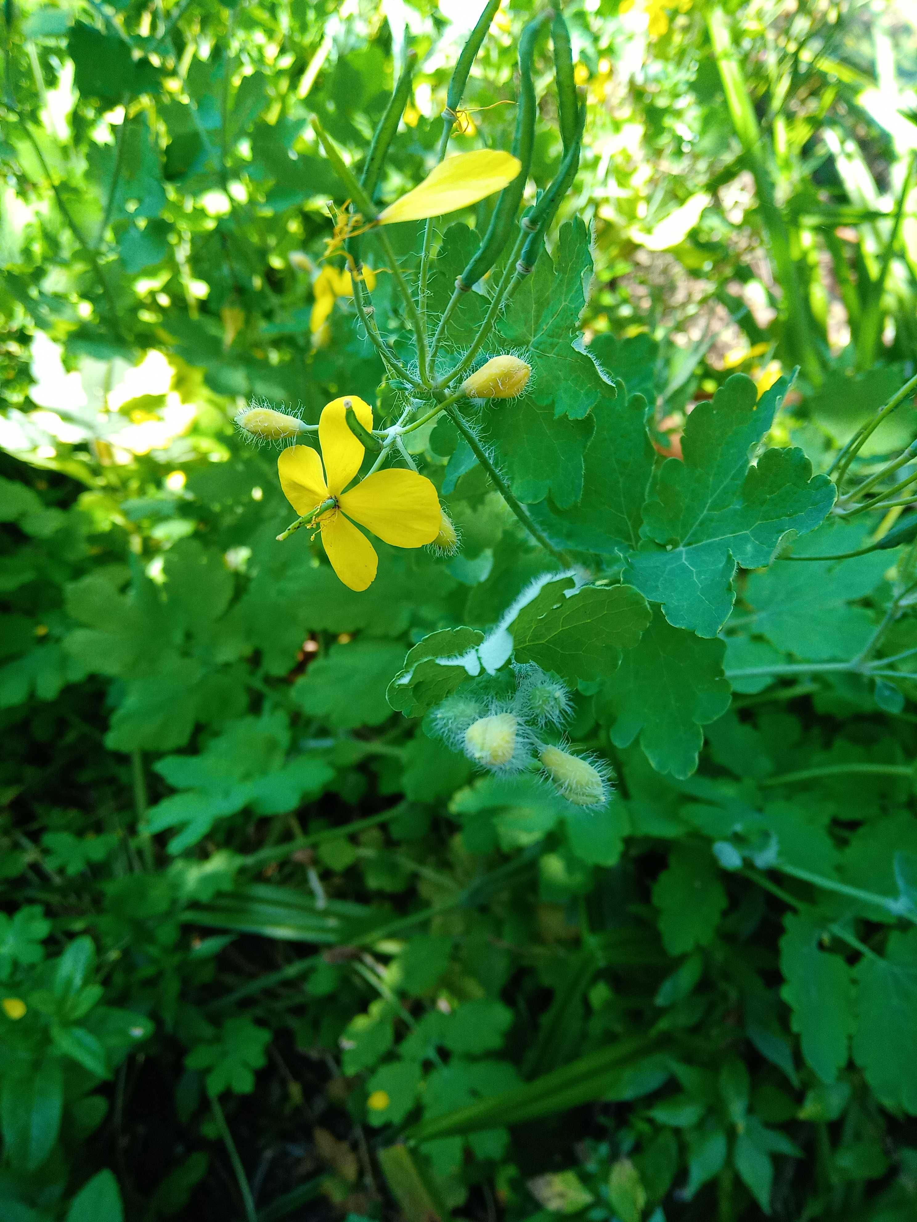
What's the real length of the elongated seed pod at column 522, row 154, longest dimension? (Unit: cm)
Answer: 2.8 cm
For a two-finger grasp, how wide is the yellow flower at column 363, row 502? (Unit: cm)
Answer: 1.7 cm
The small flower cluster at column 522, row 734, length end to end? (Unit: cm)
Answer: 2.3 cm
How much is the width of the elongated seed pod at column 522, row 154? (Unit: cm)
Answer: 0.2 cm
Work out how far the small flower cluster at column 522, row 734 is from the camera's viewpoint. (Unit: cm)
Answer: 11.8 cm
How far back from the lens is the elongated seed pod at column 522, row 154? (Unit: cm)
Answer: 8.6 cm
